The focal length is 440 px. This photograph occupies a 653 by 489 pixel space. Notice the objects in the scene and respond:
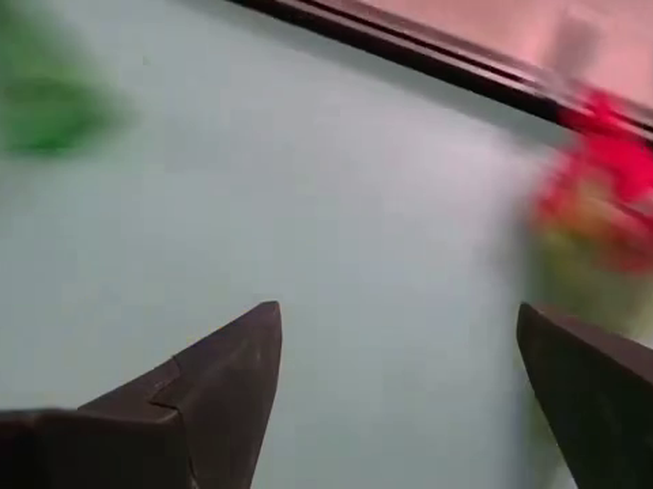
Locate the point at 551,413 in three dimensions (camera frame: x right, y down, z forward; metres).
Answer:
(0.047, 0.035, 0.087)

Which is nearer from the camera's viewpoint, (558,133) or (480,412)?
(480,412)

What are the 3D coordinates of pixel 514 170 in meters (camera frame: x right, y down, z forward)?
(0.122, -0.048, 0.274)

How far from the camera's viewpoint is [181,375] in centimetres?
6.9

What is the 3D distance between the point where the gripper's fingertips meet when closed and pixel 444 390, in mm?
116

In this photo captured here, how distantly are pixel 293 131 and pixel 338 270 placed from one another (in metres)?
0.10

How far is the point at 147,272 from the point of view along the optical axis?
0.765 ft

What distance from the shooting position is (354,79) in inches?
12.11

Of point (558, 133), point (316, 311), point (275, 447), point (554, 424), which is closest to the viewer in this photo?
point (554, 424)

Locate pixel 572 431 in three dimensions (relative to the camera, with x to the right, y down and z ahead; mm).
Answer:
(47, 36, 80)

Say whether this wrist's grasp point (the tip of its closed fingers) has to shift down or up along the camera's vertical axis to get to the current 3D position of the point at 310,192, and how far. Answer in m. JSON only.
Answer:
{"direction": "up", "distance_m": 0.049}

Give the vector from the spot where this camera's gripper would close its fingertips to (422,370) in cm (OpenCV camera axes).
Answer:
(2.6, 4.3, 10.3)

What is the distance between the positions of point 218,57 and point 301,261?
170 millimetres

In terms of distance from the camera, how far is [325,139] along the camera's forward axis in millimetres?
282

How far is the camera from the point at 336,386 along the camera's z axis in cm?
20.6

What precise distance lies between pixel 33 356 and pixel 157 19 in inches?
9.68

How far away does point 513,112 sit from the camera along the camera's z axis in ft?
0.98

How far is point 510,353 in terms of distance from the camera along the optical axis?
215 mm

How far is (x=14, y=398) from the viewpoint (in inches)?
7.94

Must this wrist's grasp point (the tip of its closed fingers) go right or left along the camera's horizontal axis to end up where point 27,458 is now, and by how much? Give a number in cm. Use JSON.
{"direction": "left", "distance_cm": 4.5}

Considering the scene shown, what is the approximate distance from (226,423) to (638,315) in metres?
0.24

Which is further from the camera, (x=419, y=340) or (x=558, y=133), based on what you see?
(x=558, y=133)

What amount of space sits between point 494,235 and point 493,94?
0.383 ft

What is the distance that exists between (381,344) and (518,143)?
6.70 inches

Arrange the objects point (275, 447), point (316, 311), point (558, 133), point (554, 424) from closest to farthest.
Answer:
point (554, 424)
point (275, 447)
point (316, 311)
point (558, 133)

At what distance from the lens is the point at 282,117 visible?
289 millimetres

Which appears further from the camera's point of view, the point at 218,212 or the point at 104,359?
the point at 218,212
